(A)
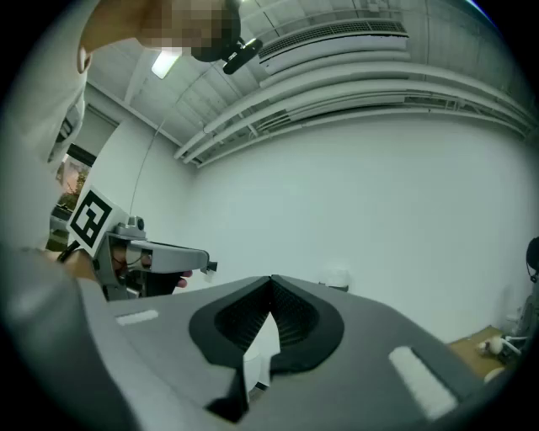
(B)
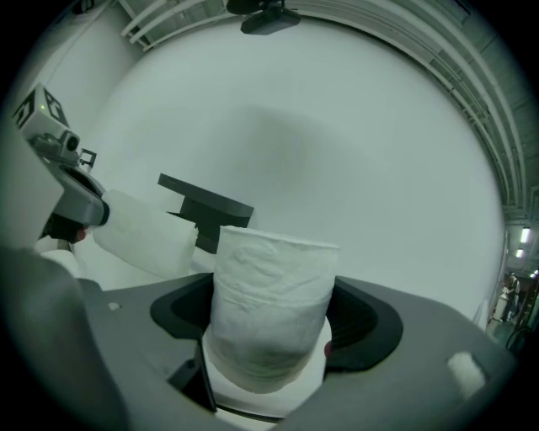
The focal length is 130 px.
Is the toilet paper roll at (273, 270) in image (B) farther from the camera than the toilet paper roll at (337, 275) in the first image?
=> No
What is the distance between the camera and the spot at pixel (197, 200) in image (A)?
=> 1815mm
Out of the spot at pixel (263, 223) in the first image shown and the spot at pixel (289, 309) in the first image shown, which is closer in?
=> The spot at pixel (289, 309) in the first image shown
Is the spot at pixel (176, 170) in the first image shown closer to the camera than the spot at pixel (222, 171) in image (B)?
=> No
